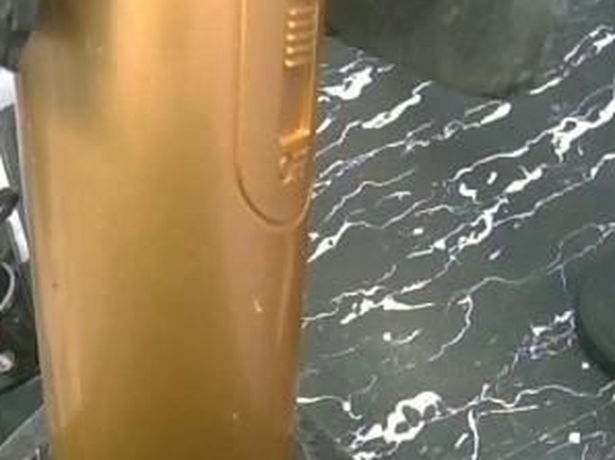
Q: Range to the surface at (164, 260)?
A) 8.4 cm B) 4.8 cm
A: A) 8.4 cm
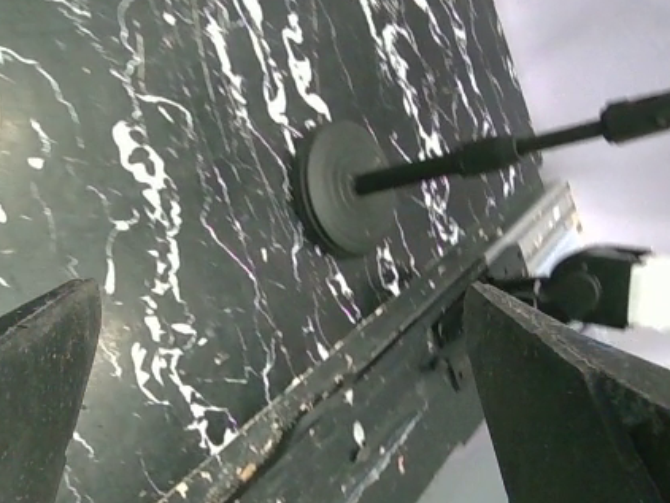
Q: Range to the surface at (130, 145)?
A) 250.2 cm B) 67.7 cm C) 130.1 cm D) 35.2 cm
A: D) 35.2 cm
